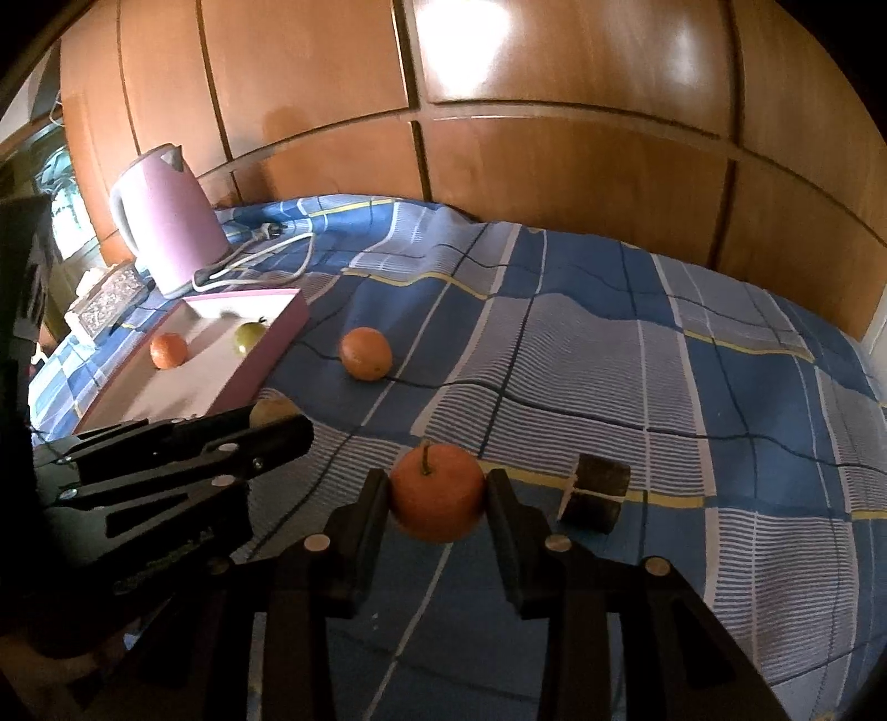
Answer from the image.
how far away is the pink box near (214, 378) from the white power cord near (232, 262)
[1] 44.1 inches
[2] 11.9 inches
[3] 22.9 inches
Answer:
2
